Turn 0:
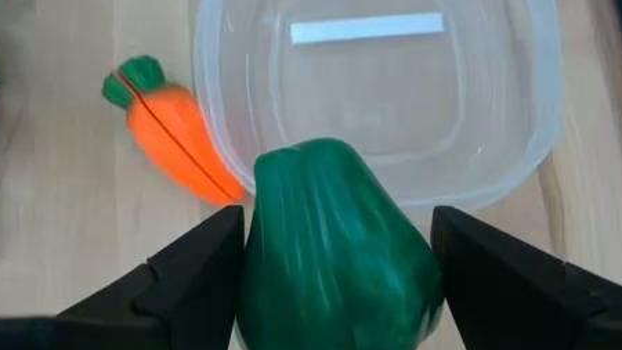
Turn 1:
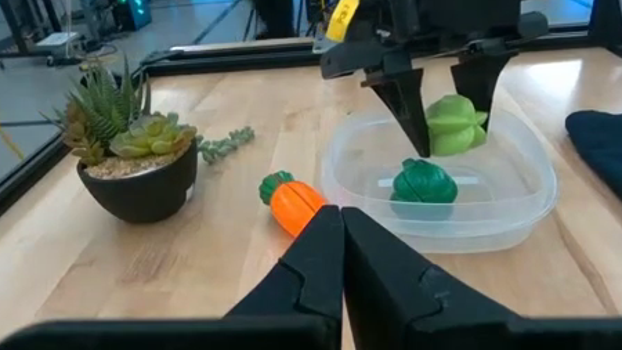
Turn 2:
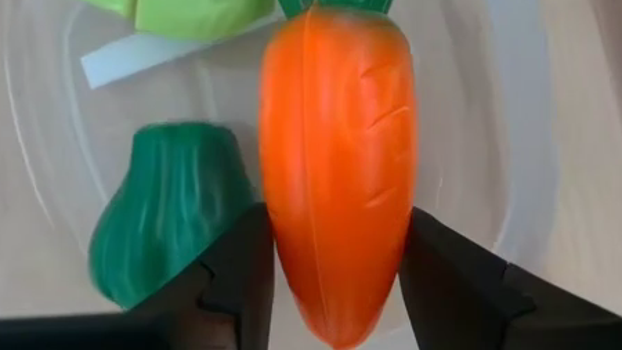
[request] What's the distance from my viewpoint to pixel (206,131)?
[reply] That's 12.0 centimeters.
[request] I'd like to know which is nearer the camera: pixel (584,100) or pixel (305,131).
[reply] Pixel (305,131), I think.
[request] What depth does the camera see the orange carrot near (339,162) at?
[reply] Its depth is about 9.1 centimeters.
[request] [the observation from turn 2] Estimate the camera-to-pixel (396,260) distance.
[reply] Estimated at 10.0 centimeters.
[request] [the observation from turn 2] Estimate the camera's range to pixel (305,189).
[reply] 9.3 centimeters, roughly.
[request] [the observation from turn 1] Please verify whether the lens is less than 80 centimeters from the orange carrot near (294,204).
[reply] yes
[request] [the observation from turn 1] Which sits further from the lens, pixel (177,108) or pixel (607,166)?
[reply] Pixel (177,108) is more distant.
